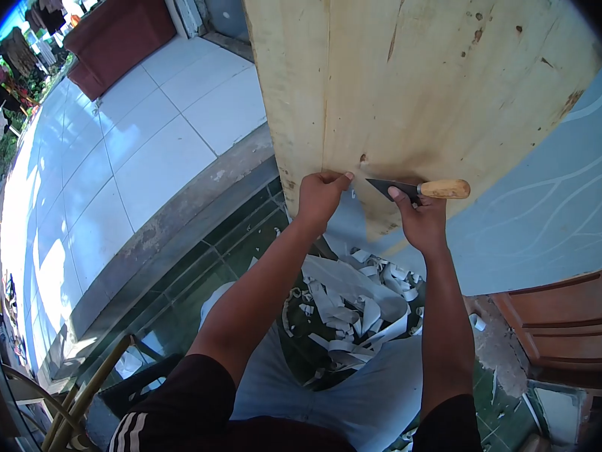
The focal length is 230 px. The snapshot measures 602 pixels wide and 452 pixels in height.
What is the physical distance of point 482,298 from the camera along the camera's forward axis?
0.743m

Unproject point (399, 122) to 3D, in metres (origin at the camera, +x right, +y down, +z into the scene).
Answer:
(0.129, -0.134, 0.262)

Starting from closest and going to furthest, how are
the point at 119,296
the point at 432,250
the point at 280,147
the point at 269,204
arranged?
the point at 432,250
the point at 280,147
the point at 119,296
the point at 269,204

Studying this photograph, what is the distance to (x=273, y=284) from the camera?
14.06 inches

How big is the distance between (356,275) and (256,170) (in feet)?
1.646

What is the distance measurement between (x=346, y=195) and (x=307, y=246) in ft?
0.628

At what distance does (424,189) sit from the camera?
0.935 feet

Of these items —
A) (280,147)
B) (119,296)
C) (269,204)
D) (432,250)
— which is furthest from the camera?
(269,204)

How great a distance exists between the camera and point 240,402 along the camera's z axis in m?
0.379

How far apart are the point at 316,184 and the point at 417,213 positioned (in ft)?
0.564

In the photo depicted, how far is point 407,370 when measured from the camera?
429 millimetres

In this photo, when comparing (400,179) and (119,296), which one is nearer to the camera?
(400,179)

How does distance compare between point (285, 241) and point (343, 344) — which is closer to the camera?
point (285, 241)

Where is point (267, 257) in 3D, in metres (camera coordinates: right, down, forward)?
(-0.052, 0.050, 0.360)

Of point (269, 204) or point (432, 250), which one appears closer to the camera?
point (432, 250)

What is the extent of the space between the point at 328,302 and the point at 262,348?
1.218 feet

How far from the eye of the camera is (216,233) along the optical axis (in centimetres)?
84.6

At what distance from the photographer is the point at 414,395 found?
0.380 m

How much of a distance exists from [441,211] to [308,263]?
0.586 metres

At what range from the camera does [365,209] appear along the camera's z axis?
0.528 m

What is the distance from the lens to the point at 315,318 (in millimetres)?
776

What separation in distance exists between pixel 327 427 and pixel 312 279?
52.4 centimetres

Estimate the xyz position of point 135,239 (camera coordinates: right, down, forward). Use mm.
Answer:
(-571, 45, 655)
